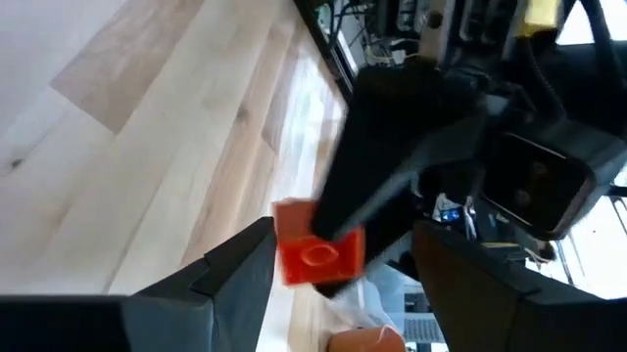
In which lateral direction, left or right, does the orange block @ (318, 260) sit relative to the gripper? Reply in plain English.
Left for the orange block @ (318, 260).
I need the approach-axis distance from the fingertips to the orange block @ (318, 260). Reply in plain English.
Something like 0.01m.
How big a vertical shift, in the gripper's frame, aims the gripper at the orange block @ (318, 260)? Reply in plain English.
That's 0.02m down, gripper frame.
